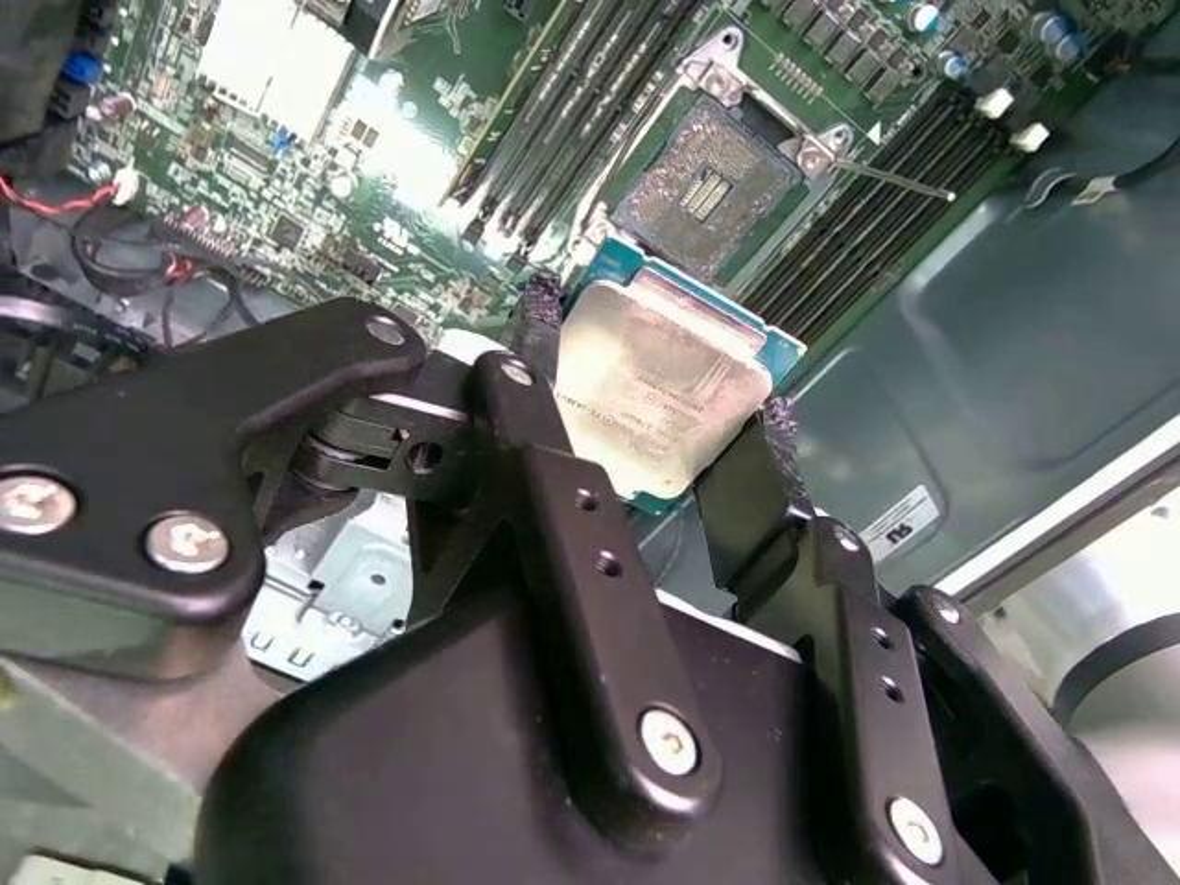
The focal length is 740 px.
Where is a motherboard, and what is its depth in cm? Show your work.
Location: (415, 157)
Edge pixels: (78, 171), (1011, 171)
Size in the image = 1011 - 78 = 933 px
Actual size: about 36.9 cm
Distance = focal length * actual size / size in the image = 740 * 36.9 / 933 = 29.3 cm
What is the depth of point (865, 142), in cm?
27.6
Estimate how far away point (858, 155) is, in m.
0.280
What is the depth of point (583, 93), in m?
0.268
